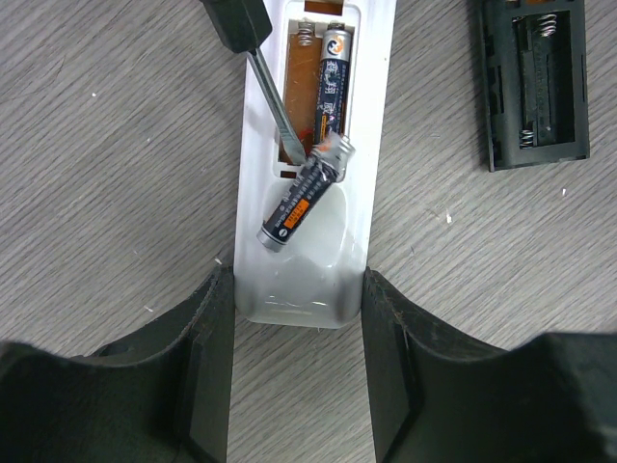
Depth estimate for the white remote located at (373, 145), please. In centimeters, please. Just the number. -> 13.1
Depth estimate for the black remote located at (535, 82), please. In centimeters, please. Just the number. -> 14.0
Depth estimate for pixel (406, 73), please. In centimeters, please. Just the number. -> 14.6
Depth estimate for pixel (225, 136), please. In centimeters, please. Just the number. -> 14.6
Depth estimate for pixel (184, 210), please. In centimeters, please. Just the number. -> 14.8
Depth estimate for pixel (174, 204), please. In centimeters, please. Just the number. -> 14.8
